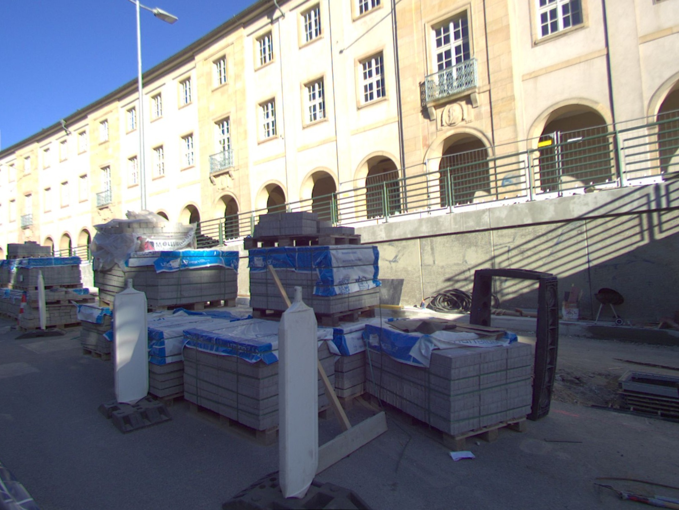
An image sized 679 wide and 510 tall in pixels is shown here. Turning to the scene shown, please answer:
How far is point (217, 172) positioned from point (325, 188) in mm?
6555

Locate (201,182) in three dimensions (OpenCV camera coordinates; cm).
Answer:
(-849, -431, 2580)

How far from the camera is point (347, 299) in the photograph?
4270mm

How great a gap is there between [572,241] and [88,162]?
1438 inches

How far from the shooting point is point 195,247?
561 centimetres

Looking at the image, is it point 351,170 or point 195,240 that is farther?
point 351,170

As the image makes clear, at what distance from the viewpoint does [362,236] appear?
496 centimetres

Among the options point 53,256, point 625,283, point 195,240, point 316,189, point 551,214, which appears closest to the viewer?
point 195,240

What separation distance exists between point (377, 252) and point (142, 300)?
2.96 meters

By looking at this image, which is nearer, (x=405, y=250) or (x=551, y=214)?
(x=551, y=214)

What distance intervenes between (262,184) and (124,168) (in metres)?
14.9

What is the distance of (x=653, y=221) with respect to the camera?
338 inches

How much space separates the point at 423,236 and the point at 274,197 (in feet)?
50.6

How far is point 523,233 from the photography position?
10.1m

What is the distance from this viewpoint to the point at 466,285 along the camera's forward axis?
35.9 feet

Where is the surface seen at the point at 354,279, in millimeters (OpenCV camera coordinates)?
(155, 246, 4352)

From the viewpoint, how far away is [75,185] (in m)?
35.5

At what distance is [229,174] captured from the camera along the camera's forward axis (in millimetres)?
24009

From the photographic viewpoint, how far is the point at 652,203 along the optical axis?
334 inches

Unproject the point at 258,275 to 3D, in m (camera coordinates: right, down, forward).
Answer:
(-0.90, 0.22, 4.70)

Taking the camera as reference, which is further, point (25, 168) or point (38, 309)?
point (25, 168)

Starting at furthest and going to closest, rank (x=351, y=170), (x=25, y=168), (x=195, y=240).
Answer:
(x=25, y=168)
(x=351, y=170)
(x=195, y=240)

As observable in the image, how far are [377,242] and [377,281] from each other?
429 millimetres
